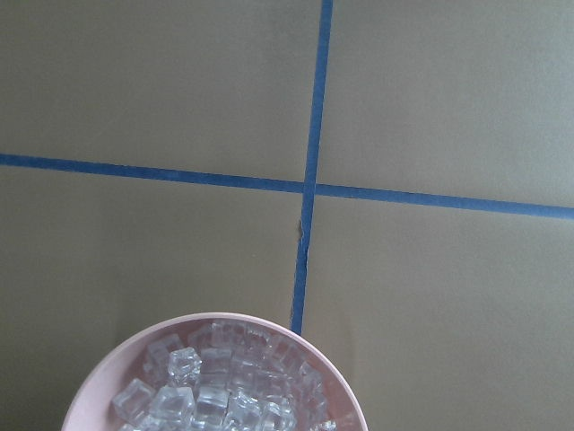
Looking through the camera, pixel 453,137 is about 0.375 m away.
The straight-line distance between pixel 335,287 and pixel 408,176 is 0.119 m.
The estimated depth of pixel 408,176 from the camera is 0.373 m.
In this image, the depth of pixel 51,69 is roughly 0.371 m.
A straight line from pixel 124,27 to pixel 51,69 would be 0.075 m long.
The image puts pixel 299,312 at a depth of 0.364 m.
